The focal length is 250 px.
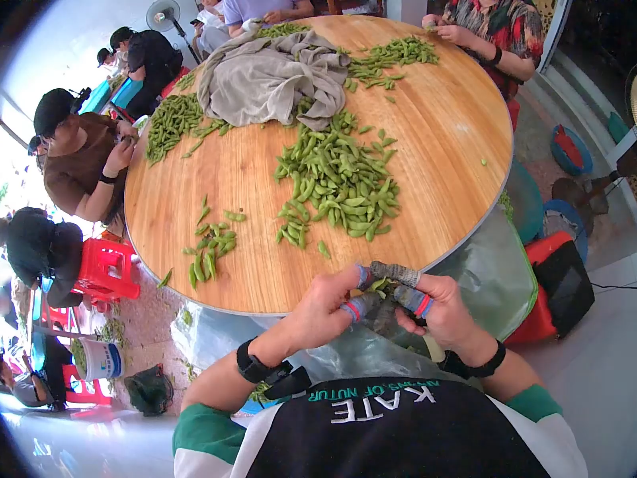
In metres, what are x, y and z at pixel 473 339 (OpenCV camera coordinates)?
(0.190, 0.123, 0.238)

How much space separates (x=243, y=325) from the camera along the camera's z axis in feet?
1.400

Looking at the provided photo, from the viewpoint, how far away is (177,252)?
1.426ft

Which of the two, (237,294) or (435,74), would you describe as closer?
(237,294)

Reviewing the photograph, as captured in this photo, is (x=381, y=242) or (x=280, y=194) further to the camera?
(x=280, y=194)

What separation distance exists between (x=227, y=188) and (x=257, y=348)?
31.7 centimetres

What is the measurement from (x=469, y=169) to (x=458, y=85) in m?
0.277

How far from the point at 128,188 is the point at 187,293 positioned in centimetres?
44.1

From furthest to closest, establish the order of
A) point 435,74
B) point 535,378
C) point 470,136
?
point 435,74 → point 470,136 → point 535,378

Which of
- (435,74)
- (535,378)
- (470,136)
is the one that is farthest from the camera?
(435,74)

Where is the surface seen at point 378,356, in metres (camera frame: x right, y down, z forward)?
(0.091, 0.183, 0.343)

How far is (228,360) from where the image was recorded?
278 millimetres

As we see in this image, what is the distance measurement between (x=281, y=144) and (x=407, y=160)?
249 millimetres

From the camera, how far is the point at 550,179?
879 mm

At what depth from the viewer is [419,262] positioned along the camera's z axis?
34.7 centimetres

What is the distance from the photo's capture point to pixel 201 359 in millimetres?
378

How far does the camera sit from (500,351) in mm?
232

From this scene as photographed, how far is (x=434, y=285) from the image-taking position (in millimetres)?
252

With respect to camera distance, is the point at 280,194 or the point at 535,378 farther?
the point at 280,194

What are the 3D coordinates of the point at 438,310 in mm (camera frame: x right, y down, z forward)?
(129, 77, 233)

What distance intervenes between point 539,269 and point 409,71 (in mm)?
654

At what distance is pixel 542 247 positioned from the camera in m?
0.505

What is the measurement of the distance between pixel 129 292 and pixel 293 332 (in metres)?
1.598
